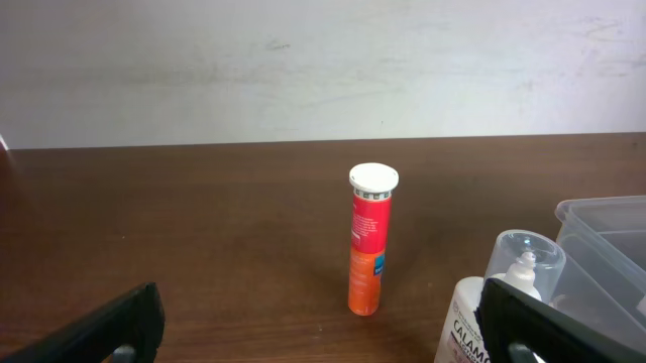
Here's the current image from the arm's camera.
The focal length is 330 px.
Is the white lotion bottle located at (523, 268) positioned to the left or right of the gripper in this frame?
Right.
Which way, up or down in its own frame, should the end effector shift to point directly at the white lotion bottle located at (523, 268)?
Down.
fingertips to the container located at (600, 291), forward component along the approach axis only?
11 centimetres.
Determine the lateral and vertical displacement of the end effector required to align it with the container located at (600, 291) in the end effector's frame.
20 centimetres to the right and 10 centimetres down.
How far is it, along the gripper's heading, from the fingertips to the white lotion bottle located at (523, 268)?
7 centimetres.
